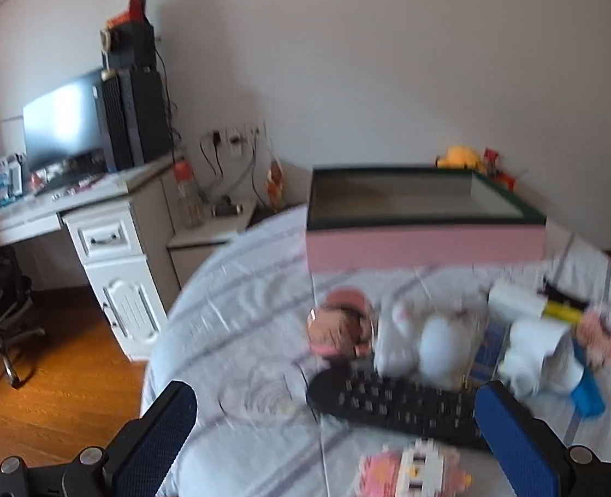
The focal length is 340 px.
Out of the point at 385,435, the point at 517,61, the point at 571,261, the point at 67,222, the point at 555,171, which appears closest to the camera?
the point at 385,435

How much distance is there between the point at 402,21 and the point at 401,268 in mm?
1321

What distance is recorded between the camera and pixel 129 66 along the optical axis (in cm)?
99.5

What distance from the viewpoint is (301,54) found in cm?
124.0

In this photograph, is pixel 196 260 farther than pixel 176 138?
No

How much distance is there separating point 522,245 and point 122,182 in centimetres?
103.2

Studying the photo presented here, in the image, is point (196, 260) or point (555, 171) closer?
point (196, 260)

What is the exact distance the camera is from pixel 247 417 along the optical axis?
0.639 feet

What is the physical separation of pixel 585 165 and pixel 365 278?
1.884 m

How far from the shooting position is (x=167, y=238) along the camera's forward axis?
3.932ft

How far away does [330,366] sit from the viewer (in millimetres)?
225

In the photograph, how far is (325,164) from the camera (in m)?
1.448

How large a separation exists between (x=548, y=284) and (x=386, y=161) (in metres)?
1.253

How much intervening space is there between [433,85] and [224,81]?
2.923 feet

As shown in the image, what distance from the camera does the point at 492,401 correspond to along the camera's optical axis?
3.38 inches

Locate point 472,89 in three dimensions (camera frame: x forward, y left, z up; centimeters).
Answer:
(126.9, -72.7, 74.1)

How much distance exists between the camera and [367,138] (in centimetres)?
139.5

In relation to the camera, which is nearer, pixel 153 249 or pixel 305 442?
pixel 305 442

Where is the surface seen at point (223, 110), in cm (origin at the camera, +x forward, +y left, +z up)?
(134.3, 36.1, 60.1)

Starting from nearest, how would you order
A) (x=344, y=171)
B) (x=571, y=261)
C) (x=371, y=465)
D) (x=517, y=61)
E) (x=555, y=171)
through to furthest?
1. (x=371, y=465)
2. (x=571, y=261)
3. (x=344, y=171)
4. (x=517, y=61)
5. (x=555, y=171)

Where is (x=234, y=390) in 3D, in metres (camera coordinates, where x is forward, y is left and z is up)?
(0.217, 0.051, -0.098)

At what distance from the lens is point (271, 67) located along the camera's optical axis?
1264 millimetres

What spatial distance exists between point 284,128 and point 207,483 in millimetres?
1388
